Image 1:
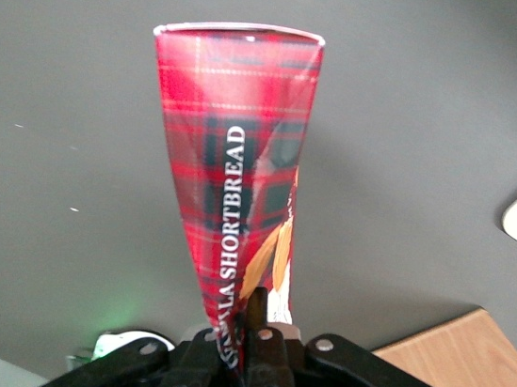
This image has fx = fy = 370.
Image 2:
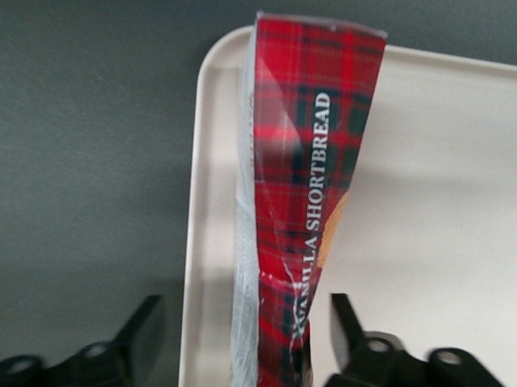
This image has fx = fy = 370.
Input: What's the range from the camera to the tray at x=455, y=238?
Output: 24.3 cm.
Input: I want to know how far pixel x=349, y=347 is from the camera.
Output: 11.5 cm.
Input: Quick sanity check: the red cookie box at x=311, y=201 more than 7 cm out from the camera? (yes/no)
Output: Yes.
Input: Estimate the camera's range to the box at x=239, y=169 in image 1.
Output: 8.8 cm.
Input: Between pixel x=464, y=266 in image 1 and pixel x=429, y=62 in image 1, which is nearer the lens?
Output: Pixel x=429, y=62 in image 1.
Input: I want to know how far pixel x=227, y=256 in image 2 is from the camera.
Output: 21.7 cm.
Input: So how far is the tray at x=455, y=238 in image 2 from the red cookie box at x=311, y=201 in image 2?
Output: 17.5 cm.
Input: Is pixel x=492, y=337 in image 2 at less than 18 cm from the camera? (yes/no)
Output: No.
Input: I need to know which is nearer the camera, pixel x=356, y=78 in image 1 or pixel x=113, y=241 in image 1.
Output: Pixel x=356, y=78 in image 1.
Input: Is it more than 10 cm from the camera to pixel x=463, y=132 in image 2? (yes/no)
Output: Yes.
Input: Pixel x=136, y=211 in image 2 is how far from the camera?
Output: 21.1 cm.
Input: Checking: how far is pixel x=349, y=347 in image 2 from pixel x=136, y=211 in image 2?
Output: 14.2 cm.
